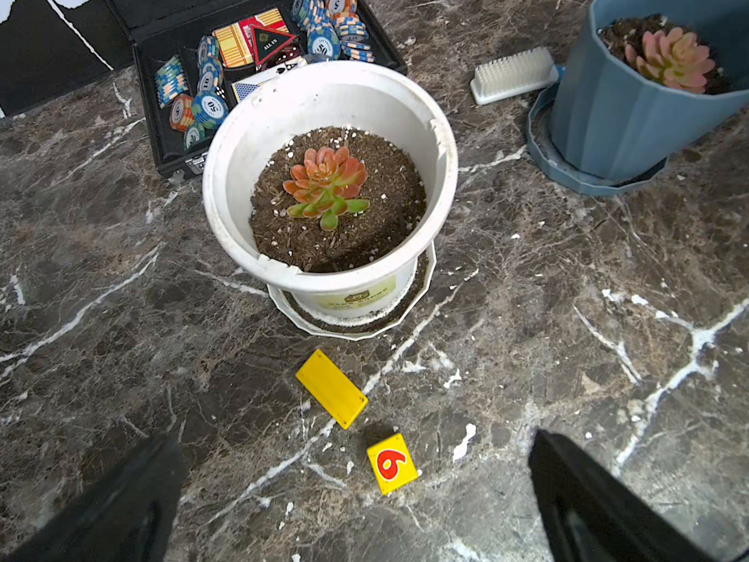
How much lateral travel brings the tool tip in line with the flat yellow block at [332, 389] in m?
left: 0.018m

In this picture, the white pot at [237, 163] is left of the gripper or right?
left

Starting from the current fingertip position, how should the arm move in the gripper frame to reach the pink succulent at [672, 57] in m?
right: 0.254m, up: 0.080m, forward: 0.259m

The blue pot at [634, 111] — how much sideways and how much up or down to line up in m?
right: 0.212m, up: 0.046m

how much do we shift the wrist sideways to center the fingers on the white brush at [514, 73]
Give it in m.
right: 0.173m

Before grasping the orange-green succulent at [326, 188], should you move the gripper right? Yes or no?
no

How far does the arm still need to advance before the fingertips are even with the blue pot at [634, 111] in m?
0.226m

